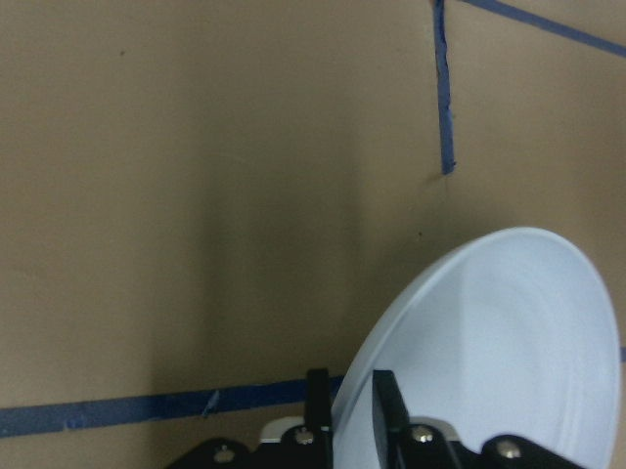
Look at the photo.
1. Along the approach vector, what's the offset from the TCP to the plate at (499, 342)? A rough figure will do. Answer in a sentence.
Only counting the approach direction, the plate is forward of the fingertip plane by 0.08 m.
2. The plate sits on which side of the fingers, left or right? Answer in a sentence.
The lateral correction needed for the plate is to the right.
